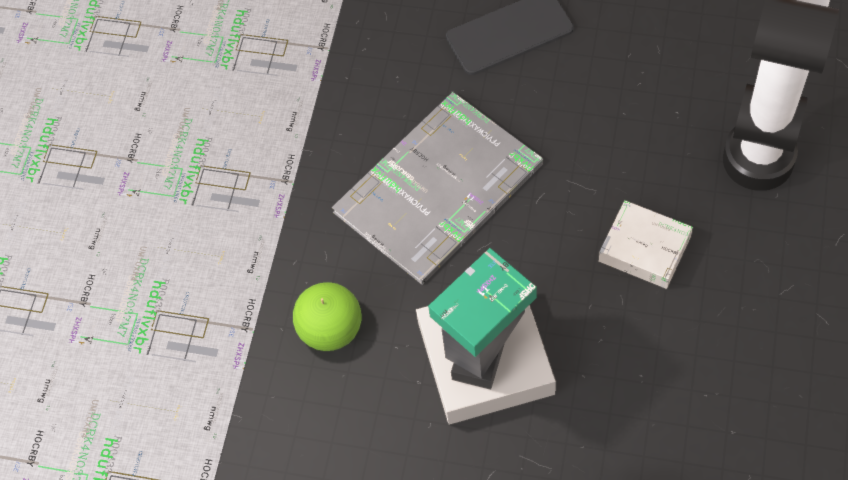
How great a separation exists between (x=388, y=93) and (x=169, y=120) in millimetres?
921

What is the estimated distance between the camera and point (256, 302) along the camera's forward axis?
2.419m

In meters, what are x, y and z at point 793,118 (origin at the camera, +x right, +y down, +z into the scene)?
(0.404, -0.133, 1.576)

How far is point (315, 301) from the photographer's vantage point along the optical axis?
5.167 ft

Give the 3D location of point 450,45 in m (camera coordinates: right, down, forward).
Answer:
(0.033, -0.243, 1.797)

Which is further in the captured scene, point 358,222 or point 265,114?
point 265,114

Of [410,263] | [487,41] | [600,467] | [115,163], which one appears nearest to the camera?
[600,467]

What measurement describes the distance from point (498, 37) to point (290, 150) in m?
0.832

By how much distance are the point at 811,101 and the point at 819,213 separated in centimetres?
15.3

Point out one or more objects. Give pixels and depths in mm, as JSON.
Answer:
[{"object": "book", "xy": [437, 187], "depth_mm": 1695}]

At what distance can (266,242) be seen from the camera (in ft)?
8.103

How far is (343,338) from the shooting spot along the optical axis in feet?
5.186

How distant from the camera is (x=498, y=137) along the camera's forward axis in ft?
5.648

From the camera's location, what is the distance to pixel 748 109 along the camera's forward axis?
1.586m

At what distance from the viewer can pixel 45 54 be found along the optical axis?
2.682m

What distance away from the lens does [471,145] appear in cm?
171.9

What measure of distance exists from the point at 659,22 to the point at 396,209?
1.370 feet

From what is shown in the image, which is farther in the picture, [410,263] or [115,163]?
[115,163]
